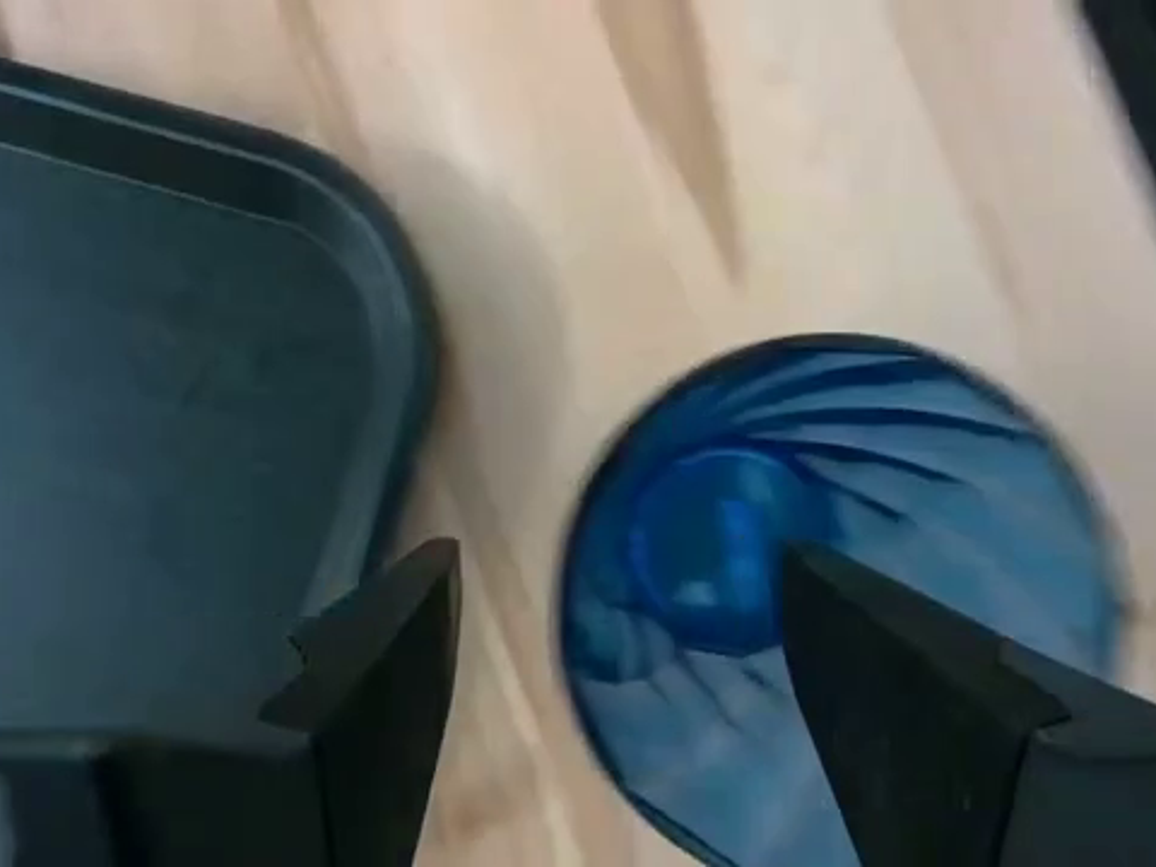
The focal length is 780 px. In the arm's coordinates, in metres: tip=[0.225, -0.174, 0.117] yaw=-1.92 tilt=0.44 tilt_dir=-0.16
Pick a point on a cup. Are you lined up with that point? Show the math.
Cup: at (709, 550)
Going straight down, the gripper lands at: (629, 537)
Error right in the picture ~ 0.024 m
Error up in the picture ~ -0.004 m
Picture right, in the arm's axes = (cos(yaw), sin(yaw)) = (cos(-1.92), sin(-1.92)) = (-0.342, -0.940)
Picture up, in the arm's axes = (-sin(yaw), cos(yaw)) = (0.940, -0.342)
Move = error right * picture right + error up * picture up = 0.024 * (-0.342, -0.940) + (-0.004) * (0.940, -0.342) = (-0.012, -0.021) m
Target = tip + move = (0.225, -0.174) + (-0.012, -0.021) = (0.213, -0.195) m
Length of the move = sqrt((-0.012)**2 + (-0.021)**2) = 0.024 m
Lined up (within 0.02 m)? 0.024 >= 0.02, so no
